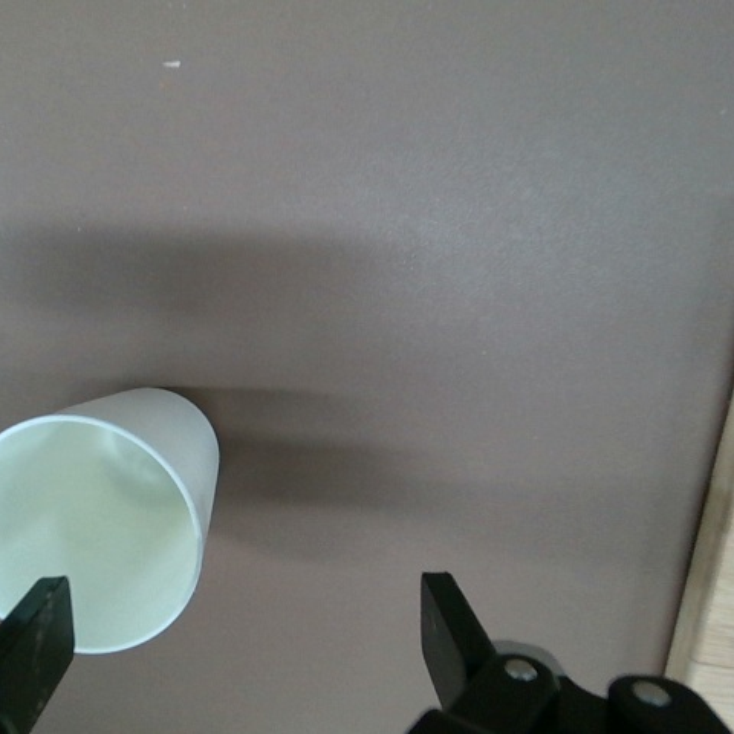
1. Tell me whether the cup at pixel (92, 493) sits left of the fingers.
Yes
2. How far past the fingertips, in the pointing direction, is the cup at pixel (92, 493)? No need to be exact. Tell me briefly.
The cup at pixel (92, 493): 0.08 metres.
